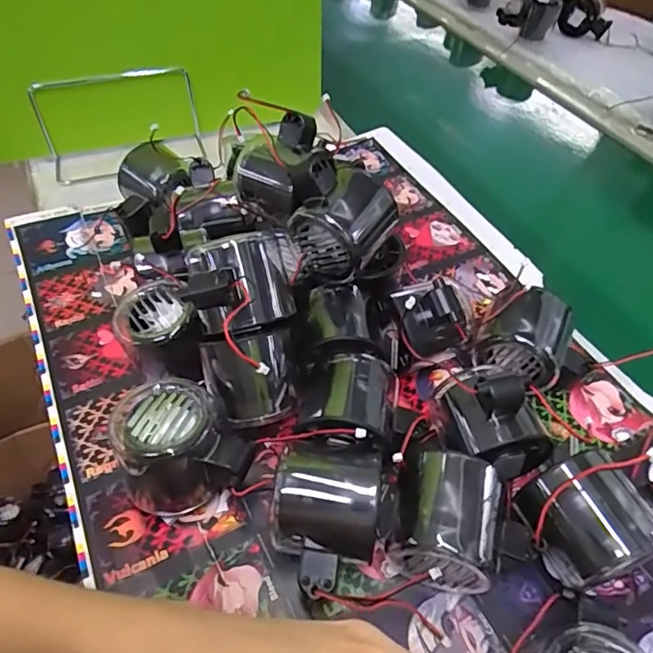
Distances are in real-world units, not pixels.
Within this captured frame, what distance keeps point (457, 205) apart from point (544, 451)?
0.860ft

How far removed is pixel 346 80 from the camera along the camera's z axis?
929mm

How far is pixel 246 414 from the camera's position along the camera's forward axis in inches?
12.11

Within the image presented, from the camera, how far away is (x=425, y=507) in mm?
268

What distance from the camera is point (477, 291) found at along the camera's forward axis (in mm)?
425

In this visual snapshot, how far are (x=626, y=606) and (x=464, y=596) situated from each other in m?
0.087

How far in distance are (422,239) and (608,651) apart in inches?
12.79

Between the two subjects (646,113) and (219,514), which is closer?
(219,514)

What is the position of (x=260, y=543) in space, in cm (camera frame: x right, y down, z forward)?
(-3.7, 12.1, 28.9)

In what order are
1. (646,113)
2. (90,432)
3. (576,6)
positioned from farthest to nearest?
(576,6), (646,113), (90,432)

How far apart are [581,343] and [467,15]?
708mm

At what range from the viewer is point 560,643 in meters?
0.219

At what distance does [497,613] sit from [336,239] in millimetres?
226

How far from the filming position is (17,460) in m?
0.800

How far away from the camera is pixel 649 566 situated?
288 millimetres

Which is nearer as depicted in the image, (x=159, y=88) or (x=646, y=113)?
(x=159, y=88)

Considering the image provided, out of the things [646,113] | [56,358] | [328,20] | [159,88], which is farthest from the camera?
[328,20]

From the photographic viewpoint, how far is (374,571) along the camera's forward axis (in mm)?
281

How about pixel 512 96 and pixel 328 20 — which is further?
pixel 328 20

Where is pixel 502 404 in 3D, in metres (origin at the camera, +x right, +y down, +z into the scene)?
(0.094, 0.042, 0.277)

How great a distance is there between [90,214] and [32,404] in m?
0.397

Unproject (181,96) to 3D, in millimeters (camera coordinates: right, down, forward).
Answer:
(-161, -255, 570)

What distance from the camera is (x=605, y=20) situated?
779 mm
